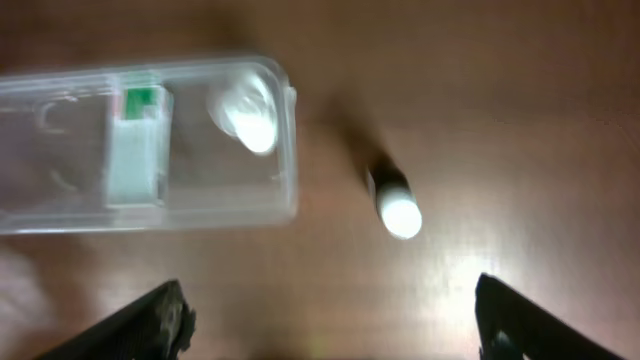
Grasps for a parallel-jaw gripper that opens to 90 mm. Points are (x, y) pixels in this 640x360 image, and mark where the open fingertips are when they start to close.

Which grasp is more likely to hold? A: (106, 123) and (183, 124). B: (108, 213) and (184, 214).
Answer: A

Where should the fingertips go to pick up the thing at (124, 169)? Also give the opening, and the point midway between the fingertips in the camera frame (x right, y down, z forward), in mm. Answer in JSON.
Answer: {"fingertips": [[106, 148], [181, 135]], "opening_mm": 83, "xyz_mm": [-178, -38, 330]}

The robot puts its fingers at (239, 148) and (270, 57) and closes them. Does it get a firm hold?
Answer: Yes

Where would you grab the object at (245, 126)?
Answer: [[213, 103], [297, 111]]

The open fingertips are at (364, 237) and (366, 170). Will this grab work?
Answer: No

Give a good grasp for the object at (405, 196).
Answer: [[368, 217], [422, 190]]

